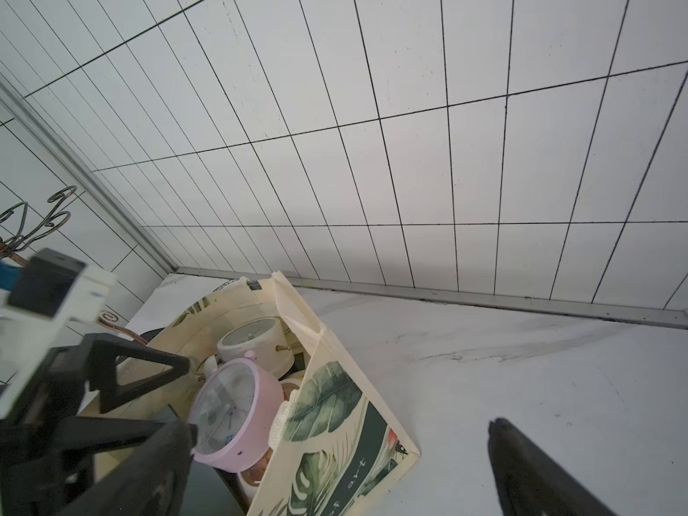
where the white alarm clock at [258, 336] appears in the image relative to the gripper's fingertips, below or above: above
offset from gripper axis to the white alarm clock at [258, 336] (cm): 9.3 left, 12.2 down
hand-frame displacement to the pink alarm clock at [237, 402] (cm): 9.8 left, 14.3 down, 13.1 forward
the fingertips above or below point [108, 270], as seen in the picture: below
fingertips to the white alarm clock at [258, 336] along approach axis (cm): 19.4
